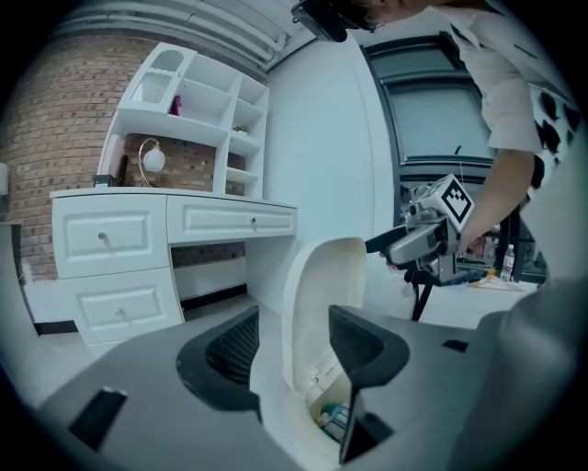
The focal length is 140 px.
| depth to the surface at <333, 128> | 75.2 centimetres. |
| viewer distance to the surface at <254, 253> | 110.7 centimetres. |
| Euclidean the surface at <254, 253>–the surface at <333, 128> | 108.4 centimetres. |
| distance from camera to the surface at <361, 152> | 66.0 centimetres. |
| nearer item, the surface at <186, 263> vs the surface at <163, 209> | The surface at <163, 209>. |
